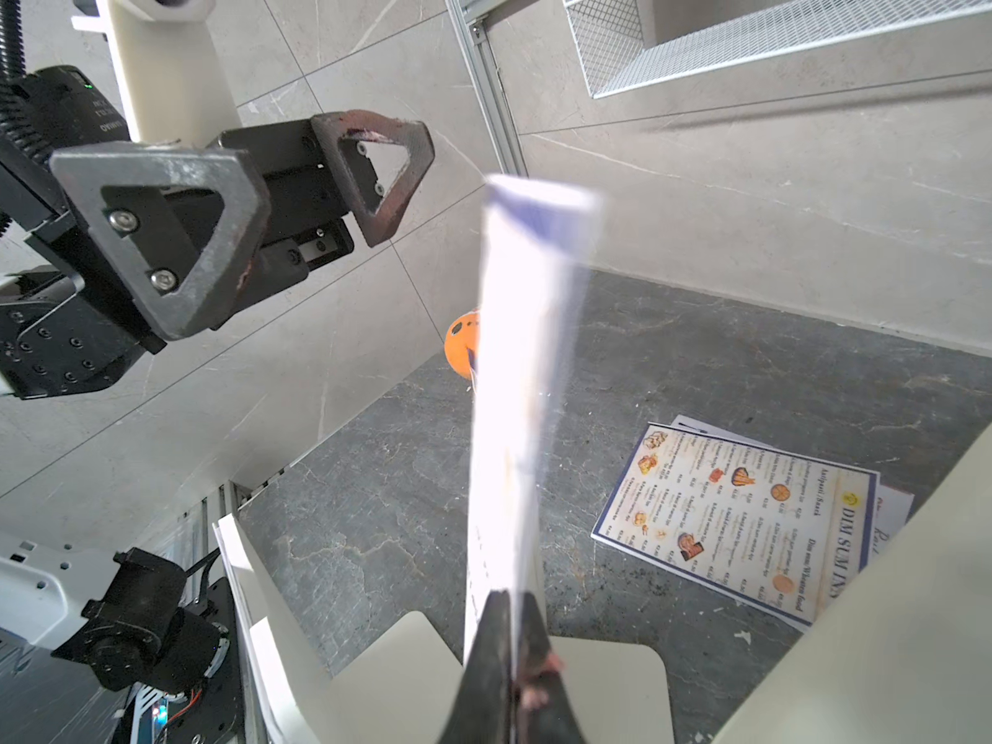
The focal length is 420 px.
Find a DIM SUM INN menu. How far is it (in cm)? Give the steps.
Location: (748, 518)
Edges: (714, 589), (766, 448)
Size in pixels = √((766 - 714)² + (589 - 448)²) = 150 px
Actual size ≈ 13.9 cm
Depth = focal length × actual size / size in pixels = 420 × 13.9 / 150 = 38.9 cm
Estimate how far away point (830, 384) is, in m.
0.430
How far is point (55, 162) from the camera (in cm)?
14.1
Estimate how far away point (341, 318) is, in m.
0.748
